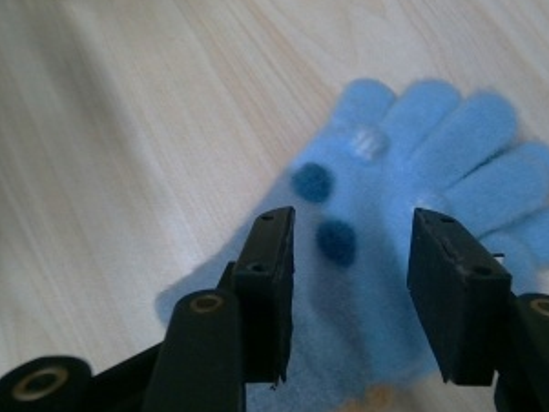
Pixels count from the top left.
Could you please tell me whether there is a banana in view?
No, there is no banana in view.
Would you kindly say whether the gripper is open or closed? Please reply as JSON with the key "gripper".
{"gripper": "open"}
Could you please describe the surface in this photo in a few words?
A light wood-grain surface
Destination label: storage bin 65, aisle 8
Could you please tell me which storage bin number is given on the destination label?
The label gives storage bin 65.
So how far away from us is the glove at (447, 155) in this picture? Use a full sentence.
The estimated depth of the glove at (447, 155) from the camera is 12.6 centimeters.
